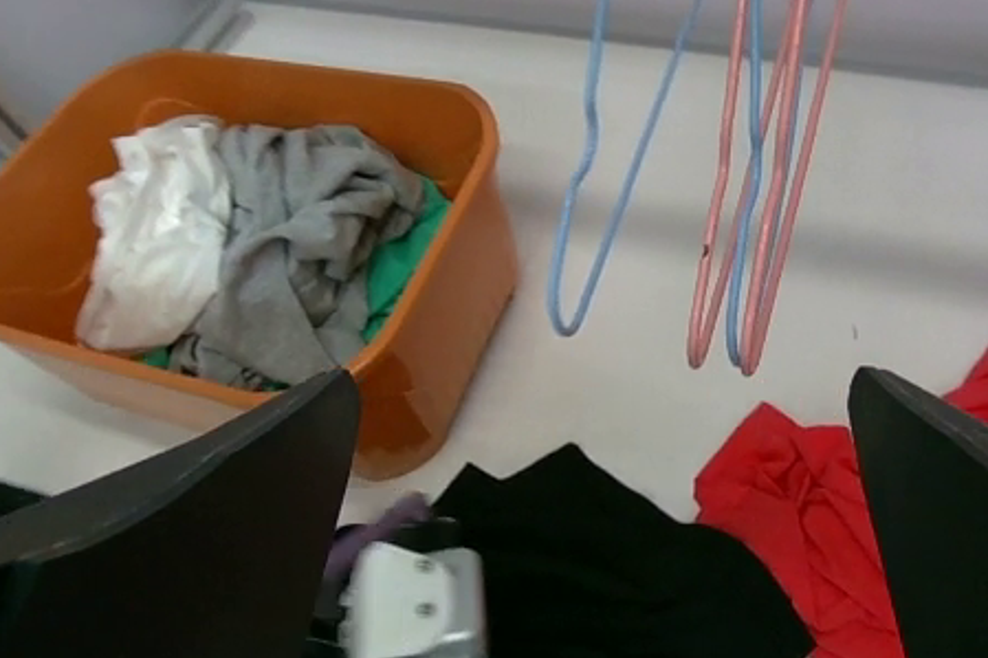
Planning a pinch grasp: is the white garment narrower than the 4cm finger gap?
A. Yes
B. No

B

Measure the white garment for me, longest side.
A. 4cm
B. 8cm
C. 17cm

C

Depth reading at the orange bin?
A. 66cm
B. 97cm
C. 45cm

A

